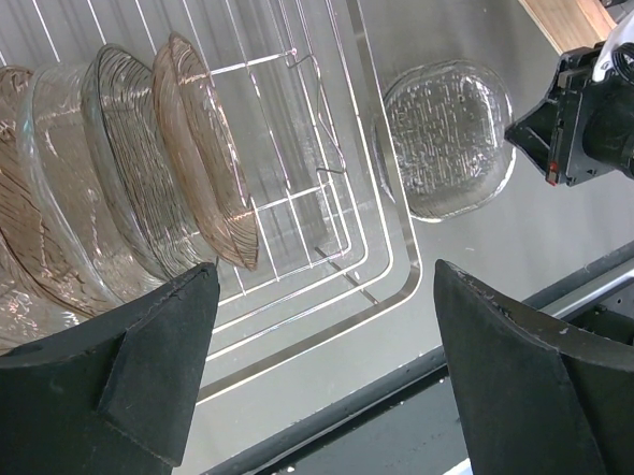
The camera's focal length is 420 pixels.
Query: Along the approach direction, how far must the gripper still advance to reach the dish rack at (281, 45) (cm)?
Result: 25.2
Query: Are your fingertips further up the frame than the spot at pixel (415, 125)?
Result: No
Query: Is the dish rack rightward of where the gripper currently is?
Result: No
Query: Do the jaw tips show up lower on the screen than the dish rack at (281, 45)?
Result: Yes
